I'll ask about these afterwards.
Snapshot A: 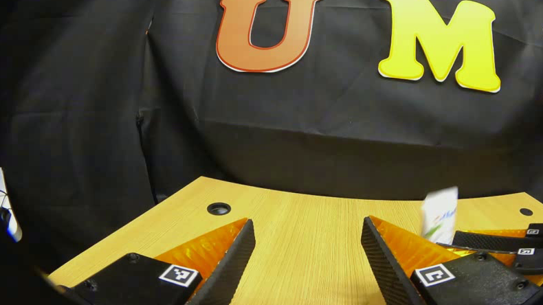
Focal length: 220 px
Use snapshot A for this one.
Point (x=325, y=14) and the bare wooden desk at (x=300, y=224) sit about 538 mm from each other.
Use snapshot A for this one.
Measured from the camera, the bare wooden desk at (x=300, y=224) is 387 mm away.
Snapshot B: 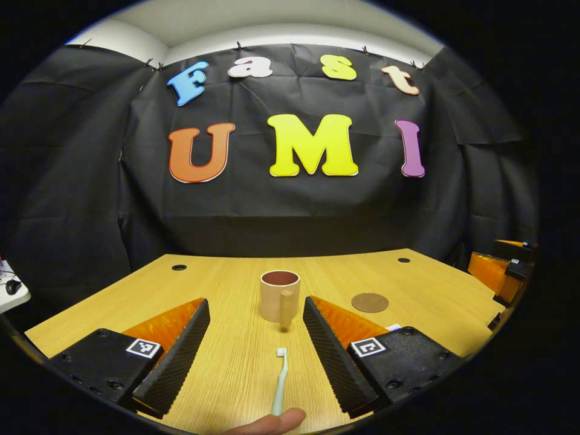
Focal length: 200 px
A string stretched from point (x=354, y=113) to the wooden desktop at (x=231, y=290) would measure 888 mm.
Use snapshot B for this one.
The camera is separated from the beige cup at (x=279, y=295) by 293 mm.
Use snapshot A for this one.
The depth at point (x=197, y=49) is 506 mm.
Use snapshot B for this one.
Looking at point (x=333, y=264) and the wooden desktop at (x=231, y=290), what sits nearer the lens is the wooden desktop at (x=231, y=290).
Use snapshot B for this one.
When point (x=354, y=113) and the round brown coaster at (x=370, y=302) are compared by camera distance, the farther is point (x=354, y=113).
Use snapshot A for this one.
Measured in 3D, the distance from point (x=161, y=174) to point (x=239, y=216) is 361 mm.
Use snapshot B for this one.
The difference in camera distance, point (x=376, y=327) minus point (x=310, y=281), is -391 mm.
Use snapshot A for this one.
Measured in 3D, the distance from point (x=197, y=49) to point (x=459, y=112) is 688 mm.
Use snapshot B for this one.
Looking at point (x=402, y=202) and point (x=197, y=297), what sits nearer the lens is point (x=197, y=297).
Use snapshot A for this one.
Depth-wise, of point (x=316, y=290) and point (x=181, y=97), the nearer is point (x=316, y=290).
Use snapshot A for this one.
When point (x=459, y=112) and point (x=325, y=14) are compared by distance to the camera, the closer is point (x=459, y=112).
